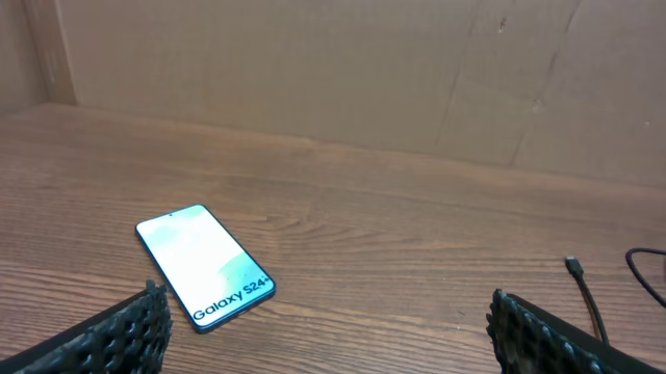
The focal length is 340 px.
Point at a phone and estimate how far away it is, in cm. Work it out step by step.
Location: (219, 279)
Edges: (167, 282), (237, 240)
Apparent size = √((237 - 167)² + (282 - 240)²) = 82 px
Actual size ≈ 7.4 cm
Distance from the camera = focal length × actual size / apparent size = 340 × 7.4 / 82 = 30.7 cm
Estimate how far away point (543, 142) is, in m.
0.603
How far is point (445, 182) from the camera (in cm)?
53.6
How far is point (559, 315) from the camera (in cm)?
32.4
